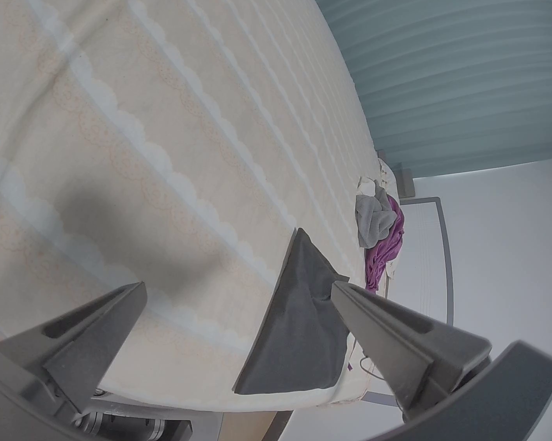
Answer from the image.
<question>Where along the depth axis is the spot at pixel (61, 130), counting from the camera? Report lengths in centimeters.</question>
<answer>6.5 cm</answer>
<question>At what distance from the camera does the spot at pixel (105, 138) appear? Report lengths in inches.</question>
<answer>3.4 in</answer>
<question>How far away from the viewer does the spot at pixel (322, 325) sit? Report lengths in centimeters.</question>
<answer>32.3 cm</answer>
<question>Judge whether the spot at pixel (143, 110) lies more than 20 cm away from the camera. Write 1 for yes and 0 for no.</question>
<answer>0</answer>
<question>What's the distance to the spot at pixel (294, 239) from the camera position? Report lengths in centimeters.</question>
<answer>27.5 cm</answer>
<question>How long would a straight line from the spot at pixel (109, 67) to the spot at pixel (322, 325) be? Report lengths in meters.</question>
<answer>0.409 m</answer>
